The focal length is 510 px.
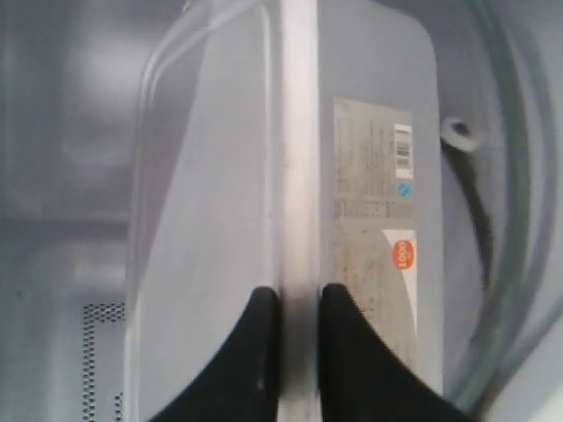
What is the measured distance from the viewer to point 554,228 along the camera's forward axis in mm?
157

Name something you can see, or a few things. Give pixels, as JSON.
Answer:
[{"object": "clear glass turntable", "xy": [524, 221]}]

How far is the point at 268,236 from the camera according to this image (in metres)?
0.133

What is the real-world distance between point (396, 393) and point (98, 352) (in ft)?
0.943

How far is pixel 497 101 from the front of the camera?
7.02 inches

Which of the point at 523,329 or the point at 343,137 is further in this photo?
the point at 523,329

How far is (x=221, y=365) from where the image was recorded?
8.4cm

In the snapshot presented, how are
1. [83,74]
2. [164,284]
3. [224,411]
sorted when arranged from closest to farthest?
[224,411]
[164,284]
[83,74]

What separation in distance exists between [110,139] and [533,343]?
25.9cm

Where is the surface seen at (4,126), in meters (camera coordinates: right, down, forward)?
(-0.162, -0.050, 0.303)

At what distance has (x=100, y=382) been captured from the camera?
1.040 ft

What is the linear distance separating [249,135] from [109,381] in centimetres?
23.5

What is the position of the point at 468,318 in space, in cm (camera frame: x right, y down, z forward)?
(6.6, 3.8, 17.9)

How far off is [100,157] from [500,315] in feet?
0.819

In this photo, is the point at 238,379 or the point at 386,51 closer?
the point at 238,379

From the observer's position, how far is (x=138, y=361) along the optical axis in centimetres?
24.2

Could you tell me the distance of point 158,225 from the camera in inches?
8.50

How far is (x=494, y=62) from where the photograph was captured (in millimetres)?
178
